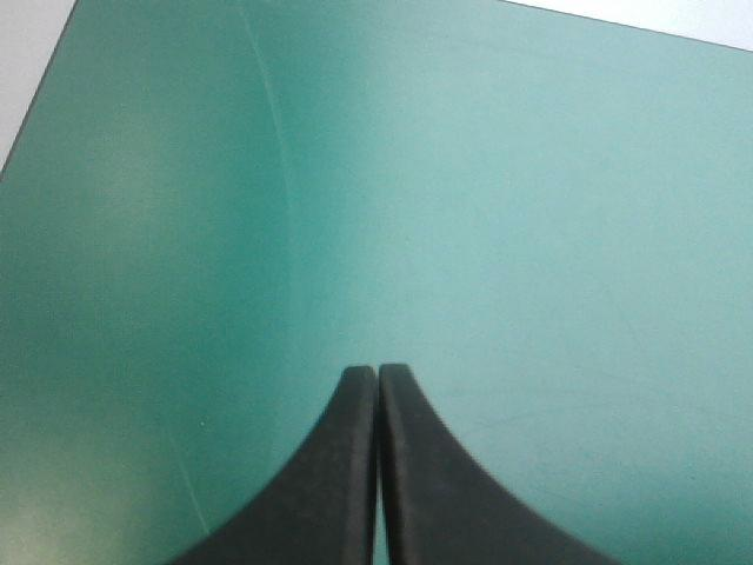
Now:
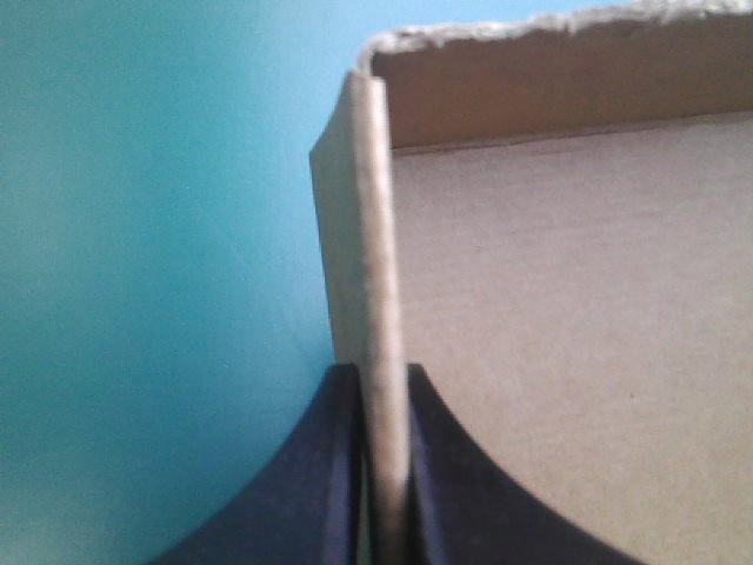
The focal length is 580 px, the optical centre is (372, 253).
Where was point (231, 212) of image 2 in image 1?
[604, 256]
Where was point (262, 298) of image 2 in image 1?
[630, 326]
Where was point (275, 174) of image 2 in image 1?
[634, 235]
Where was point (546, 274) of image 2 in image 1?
out of view
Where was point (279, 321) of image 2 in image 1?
[643, 346]
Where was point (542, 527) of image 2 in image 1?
on the gripper
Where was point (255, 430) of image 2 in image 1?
[632, 422]
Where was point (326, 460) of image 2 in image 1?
on the gripper
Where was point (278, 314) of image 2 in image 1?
[642, 341]
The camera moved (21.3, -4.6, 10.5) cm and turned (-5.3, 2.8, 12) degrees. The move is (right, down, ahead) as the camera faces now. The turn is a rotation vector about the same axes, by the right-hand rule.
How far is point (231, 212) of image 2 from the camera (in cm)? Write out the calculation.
Match in image 1: (604, 256)
Lens distortion: small
Corrected for the turn = (604, 256) rotated by (5.3, -2.8, -12) degrees = (564, 158)
Disparity in x = 564 − 231 = 333 px
Pixels from centre = 564 − 372 = 192 px
Depth = (focal length × move right − pixels from centre × move ahead) ÷ disparity = (580 × 21.3 − 192 × 10.5) ÷ 333 = (12354 − 2016) ÷ 333 = 10338 ÷ 333 = 31.0 cm
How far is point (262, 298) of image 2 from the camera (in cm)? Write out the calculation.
Match in image 1: (630, 326)
Lens distortion: small
Corrected for the turn = (630, 326) rotated by (5.3, -2.8, -12) degrees = (600, 221)
Disparity in x = 600 − 262 = 338 px
Pixels from centre = 600 − 372 = 228 px
Depth = (focal length × move right − pixels from centre × move ahead) ÷ disparity = (580 × 21.3 − 228 × 10.5) ÷ 338 = (12354 − 2394) ÷ 338 = 9960 ÷ 338 = 29.5 cm
